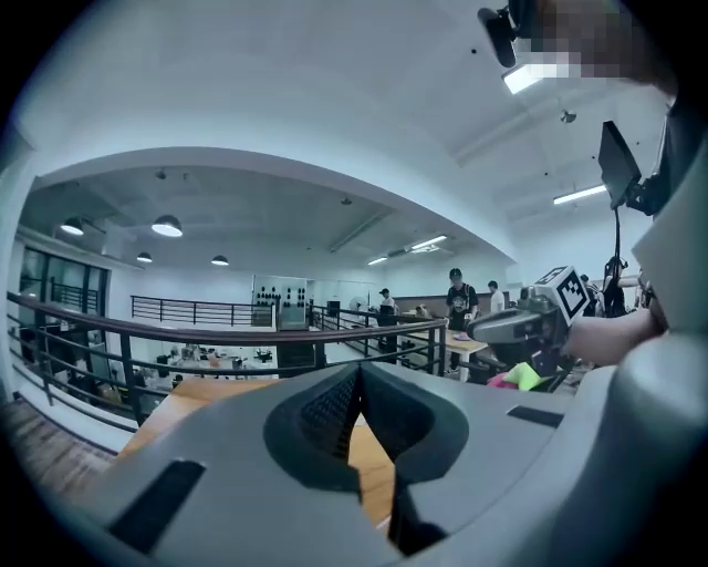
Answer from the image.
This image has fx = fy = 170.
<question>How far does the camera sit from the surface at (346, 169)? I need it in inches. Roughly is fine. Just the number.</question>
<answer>46</answer>
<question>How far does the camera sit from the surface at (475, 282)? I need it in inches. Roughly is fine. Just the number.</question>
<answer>177</answer>
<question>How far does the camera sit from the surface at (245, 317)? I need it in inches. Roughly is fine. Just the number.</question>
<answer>218</answer>
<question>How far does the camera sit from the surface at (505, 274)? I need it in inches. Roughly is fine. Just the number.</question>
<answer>146</answer>
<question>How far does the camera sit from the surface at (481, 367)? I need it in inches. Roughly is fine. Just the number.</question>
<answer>40</answer>
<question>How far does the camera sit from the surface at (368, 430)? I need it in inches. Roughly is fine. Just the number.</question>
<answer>18</answer>
